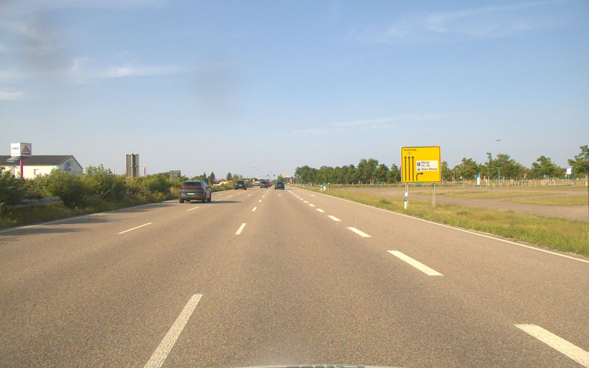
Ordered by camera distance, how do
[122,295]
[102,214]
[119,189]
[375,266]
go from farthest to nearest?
[119,189]
[102,214]
[375,266]
[122,295]

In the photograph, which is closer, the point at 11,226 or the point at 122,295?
the point at 122,295

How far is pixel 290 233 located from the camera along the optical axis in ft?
49.6

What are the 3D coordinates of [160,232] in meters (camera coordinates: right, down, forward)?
(-4.24, 1.51, 15.09)

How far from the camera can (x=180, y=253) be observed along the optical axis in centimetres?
1075

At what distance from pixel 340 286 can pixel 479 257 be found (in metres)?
4.31

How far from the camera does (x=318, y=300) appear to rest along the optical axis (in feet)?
21.5

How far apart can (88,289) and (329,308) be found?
3627mm

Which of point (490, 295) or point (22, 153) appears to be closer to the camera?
point (490, 295)

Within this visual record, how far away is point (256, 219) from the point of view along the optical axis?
2107 cm

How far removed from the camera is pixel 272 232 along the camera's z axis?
15294 mm

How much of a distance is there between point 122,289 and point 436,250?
7.16 m

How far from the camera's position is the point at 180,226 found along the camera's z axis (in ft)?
57.5

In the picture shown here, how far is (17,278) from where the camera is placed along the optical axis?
25.8 feet

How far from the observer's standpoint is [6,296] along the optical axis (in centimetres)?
679

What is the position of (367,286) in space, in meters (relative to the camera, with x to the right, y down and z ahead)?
(1.04, 1.52, 7.51)

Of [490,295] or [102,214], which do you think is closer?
[490,295]

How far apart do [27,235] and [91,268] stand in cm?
670

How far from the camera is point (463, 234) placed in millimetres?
15161

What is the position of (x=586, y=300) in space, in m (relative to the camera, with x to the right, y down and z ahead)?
(3.86, 1.54, 6.66)

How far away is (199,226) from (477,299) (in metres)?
12.2

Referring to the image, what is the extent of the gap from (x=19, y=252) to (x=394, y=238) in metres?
9.37

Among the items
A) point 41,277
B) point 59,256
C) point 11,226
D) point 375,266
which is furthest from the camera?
point 11,226
